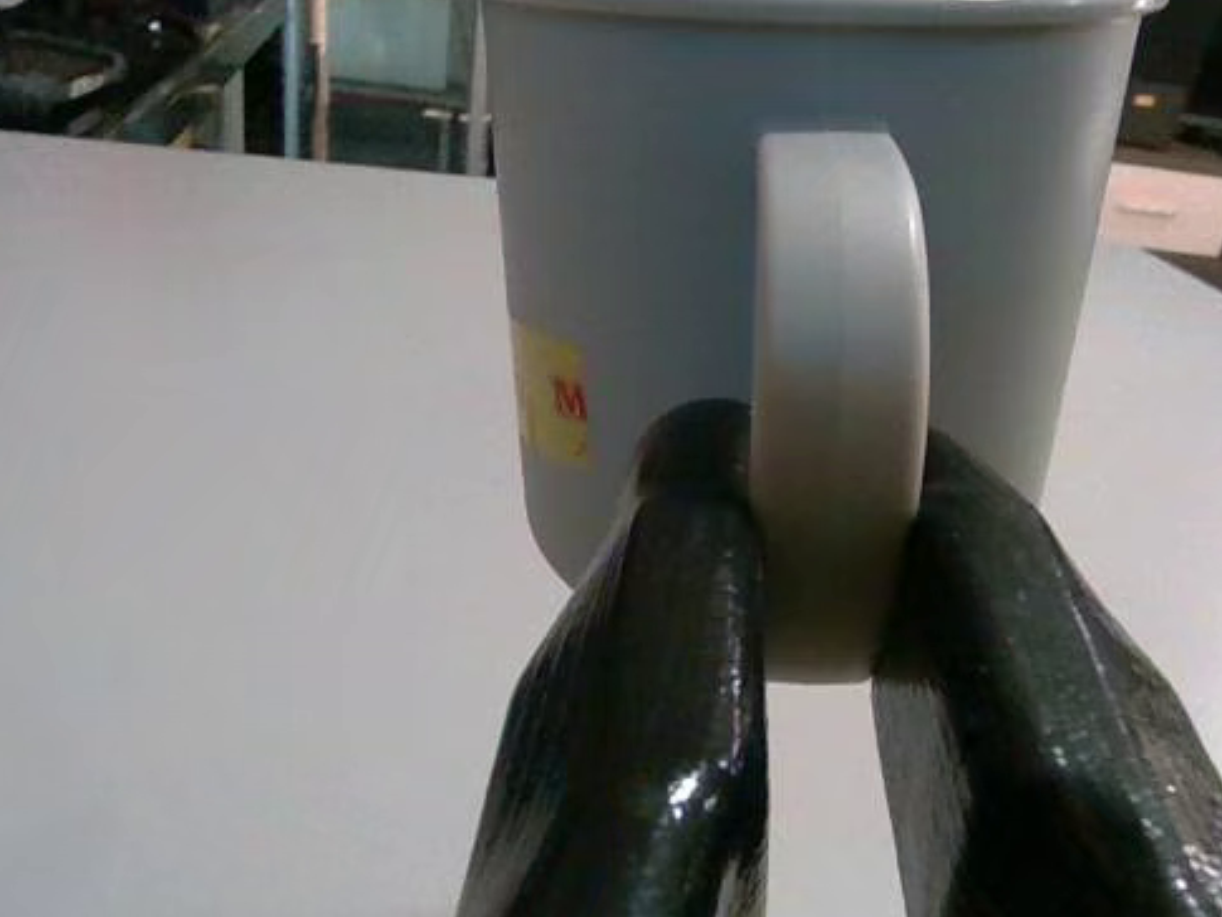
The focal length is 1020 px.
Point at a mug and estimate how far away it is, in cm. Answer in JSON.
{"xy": [805, 180], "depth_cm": 8.2}
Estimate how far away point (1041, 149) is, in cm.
10.9
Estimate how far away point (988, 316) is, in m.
0.12
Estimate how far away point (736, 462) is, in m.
0.08
